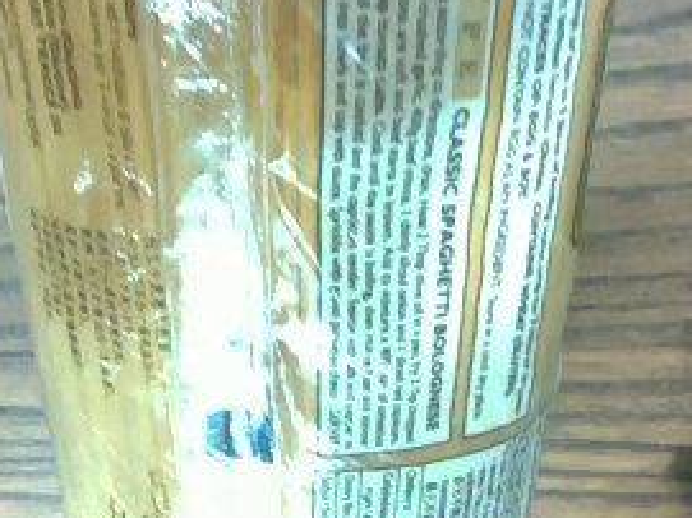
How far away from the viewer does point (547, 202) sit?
0.108 meters

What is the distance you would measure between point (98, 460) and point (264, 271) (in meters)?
0.046

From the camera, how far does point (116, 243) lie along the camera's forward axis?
10.7cm

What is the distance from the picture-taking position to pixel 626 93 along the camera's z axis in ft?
0.438

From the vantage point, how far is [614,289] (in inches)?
5.83

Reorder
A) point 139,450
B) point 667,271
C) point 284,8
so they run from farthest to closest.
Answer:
point 667,271
point 139,450
point 284,8

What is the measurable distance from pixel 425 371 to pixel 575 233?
0.030 meters

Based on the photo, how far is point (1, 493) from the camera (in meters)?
0.161

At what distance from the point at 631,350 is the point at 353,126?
0.274 feet

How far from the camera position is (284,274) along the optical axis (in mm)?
105

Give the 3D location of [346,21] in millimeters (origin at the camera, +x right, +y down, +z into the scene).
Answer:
(0, -25, 90)

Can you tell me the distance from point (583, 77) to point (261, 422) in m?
0.062

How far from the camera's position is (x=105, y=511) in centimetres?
12.9

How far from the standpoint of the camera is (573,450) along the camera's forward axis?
0.163m

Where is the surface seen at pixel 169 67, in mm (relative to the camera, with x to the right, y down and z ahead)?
(-20, -22, 94)

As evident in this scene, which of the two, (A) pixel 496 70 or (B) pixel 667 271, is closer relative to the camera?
(A) pixel 496 70

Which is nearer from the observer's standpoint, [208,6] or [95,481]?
[208,6]

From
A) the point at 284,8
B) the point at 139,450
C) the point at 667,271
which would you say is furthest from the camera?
the point at 667,271

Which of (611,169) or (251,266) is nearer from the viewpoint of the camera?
(251,266)

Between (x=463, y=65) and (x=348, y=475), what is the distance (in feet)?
0.196

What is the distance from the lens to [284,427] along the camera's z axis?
116mm

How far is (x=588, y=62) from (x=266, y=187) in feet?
0.137

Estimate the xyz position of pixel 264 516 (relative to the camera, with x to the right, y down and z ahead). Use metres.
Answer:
(-0.013, 0.040, 0.124)
